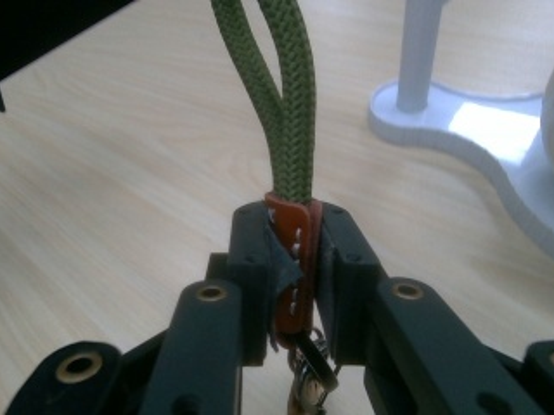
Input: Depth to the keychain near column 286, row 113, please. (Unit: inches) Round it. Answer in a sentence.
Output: The range from the camera to the keychain near column 286, row 113 is 3 in.
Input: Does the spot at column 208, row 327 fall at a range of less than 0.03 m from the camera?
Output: no
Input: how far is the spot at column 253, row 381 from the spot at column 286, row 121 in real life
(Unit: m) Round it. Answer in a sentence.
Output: The Euclidean distance from the spot at column 286, row 121 to the spot at column 253, row 381 measures 0.14 m.
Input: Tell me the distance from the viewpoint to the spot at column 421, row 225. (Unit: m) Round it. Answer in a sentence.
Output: The distance from the camera to the spot at column 421, row 225 is 0.22 m.
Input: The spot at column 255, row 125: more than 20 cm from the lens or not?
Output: yes
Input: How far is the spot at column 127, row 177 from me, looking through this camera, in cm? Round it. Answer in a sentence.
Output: From the lens, the spot at column 127, row 177 is about 29 cm away.
